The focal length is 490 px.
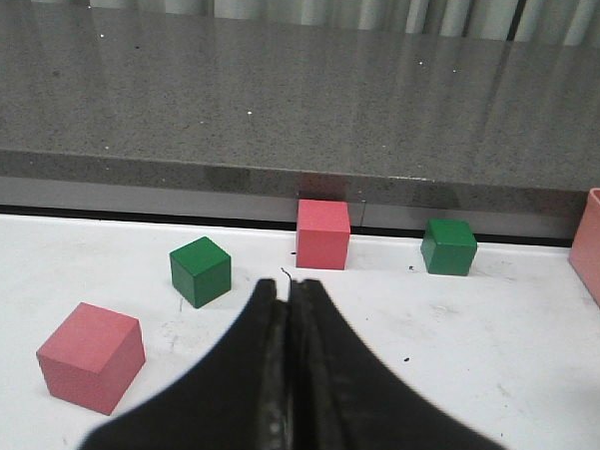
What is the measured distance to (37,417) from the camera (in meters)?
0.421

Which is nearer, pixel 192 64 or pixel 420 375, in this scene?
pixel 420 375

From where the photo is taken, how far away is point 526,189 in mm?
602

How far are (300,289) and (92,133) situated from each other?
1.929 feet

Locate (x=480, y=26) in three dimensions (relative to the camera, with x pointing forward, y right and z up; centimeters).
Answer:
(111.4, 41.3, 45.5)

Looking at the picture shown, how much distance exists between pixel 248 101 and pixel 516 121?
412 millimetres

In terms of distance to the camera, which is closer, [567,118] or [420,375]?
[420,375]

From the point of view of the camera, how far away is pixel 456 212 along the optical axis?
2.066 feet

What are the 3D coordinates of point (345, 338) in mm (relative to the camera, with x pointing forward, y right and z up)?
(92, 9, -21)

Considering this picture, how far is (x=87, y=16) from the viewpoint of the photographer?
1.013 m

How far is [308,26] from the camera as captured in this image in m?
1.085

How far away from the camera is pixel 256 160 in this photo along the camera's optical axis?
603mm

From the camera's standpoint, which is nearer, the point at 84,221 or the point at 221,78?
the point at 84,221

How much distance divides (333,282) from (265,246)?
0.102 metres

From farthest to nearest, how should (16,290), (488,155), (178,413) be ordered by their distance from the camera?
(488,155), (16,290), (178,413)

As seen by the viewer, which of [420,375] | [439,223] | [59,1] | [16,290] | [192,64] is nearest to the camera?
[420,375]

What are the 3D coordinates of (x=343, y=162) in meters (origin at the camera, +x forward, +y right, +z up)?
(0.615, 0.055, 0.079)

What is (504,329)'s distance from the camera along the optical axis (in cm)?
54.2

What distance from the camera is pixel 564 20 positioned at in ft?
3.618

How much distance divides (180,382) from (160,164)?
0.546 metres

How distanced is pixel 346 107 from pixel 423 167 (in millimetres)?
189

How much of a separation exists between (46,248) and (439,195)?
0.481 m

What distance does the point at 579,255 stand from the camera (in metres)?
0.615
